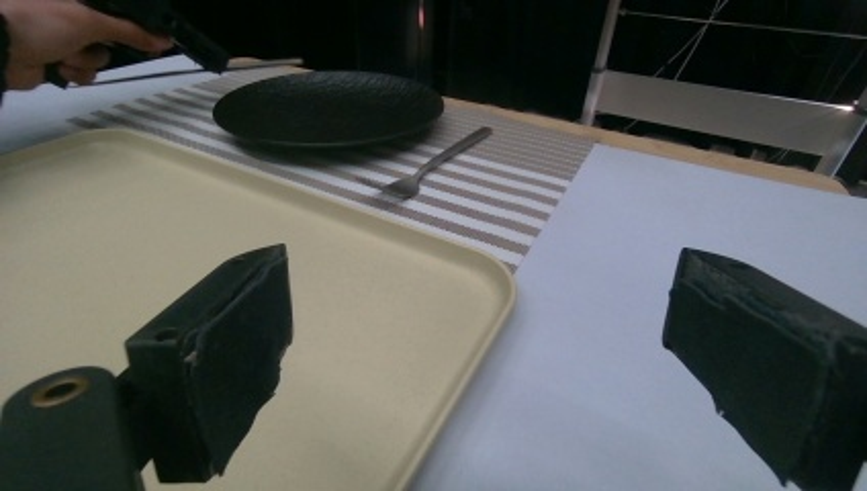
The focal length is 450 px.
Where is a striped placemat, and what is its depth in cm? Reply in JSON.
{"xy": [485, 201], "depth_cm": 32.0}
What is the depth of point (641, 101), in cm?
157.4
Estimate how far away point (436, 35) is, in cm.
159.6
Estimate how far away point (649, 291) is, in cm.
24.5
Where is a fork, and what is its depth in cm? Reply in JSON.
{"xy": [405, 189], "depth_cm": 32.7}
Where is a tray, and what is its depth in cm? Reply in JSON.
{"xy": [131, 211], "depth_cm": 28.8}
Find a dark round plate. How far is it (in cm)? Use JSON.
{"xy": [313, 107], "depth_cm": 44.2}
